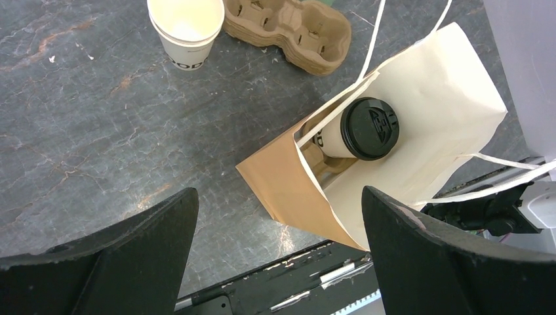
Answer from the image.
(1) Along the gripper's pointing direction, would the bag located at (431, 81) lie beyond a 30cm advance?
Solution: no
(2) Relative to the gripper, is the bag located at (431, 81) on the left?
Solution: no
